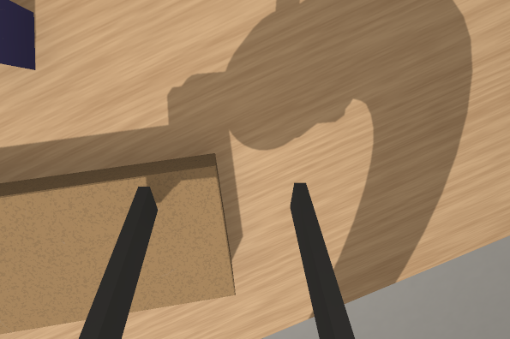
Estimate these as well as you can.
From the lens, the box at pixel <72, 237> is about 16.6 cm away.
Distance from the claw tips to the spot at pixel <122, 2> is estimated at 14.5 cm.
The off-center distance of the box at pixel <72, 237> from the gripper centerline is 9.9 cm left.
